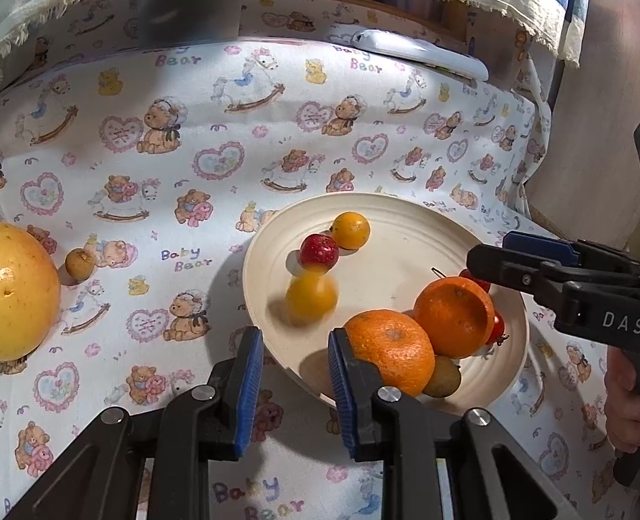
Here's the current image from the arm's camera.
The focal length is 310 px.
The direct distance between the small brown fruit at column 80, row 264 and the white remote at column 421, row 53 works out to 12.2 inches.
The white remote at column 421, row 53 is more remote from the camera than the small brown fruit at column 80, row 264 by 1.4 inches.
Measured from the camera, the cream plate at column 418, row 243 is 9.8 inches away.
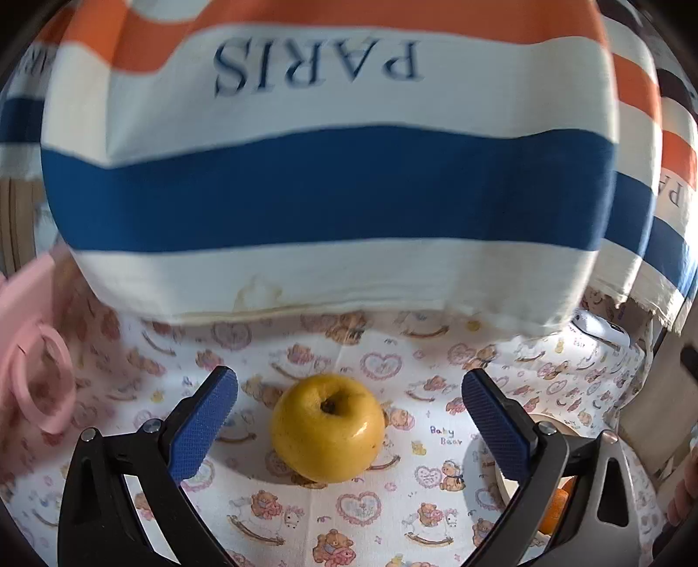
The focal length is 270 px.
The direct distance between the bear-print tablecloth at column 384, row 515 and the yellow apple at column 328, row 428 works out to 3.9 inches.
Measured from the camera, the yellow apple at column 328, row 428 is 6.0 inches away.
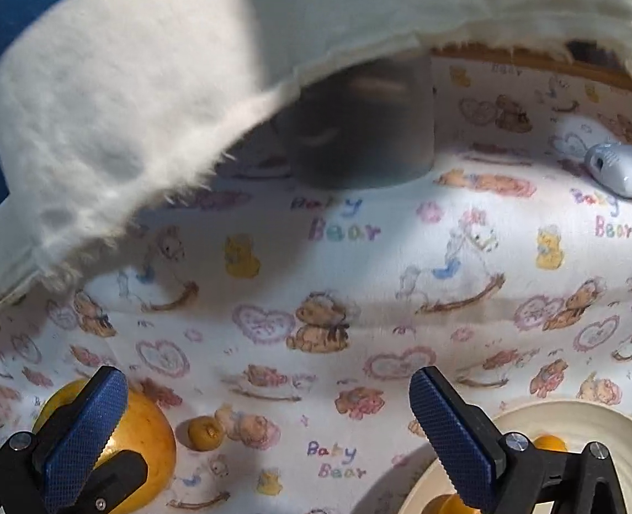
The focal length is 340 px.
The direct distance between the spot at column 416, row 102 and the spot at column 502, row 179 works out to 2.1 inches.
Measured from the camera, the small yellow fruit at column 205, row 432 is 7.1 inches away.
